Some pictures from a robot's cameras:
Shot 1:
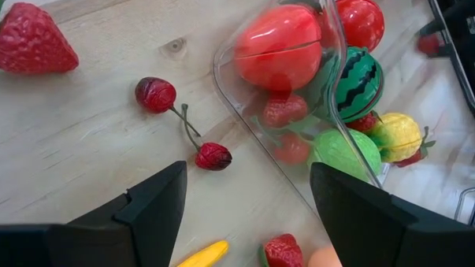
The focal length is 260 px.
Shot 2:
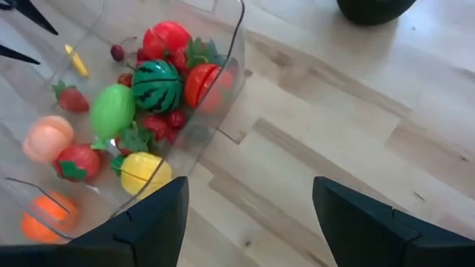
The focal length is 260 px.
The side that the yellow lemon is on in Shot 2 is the left.
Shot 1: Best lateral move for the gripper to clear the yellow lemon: left.
